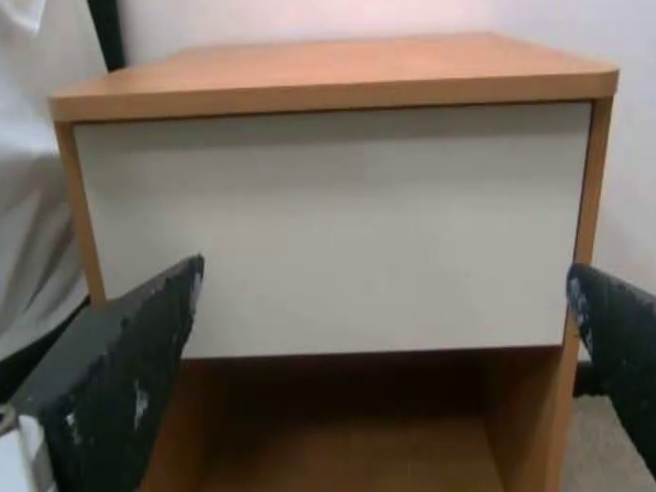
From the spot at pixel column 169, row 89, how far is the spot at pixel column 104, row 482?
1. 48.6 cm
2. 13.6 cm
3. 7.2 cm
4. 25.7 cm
4. 25.7 cm
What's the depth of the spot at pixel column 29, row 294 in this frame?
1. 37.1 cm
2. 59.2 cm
1. 37.1 cm
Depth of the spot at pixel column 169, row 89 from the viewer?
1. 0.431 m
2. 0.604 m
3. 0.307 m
3. 0.307 m
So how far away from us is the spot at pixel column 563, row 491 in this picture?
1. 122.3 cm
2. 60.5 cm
2. 60.5 cm
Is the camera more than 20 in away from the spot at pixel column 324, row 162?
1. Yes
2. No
2. No
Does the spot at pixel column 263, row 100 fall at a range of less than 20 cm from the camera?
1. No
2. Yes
1. No
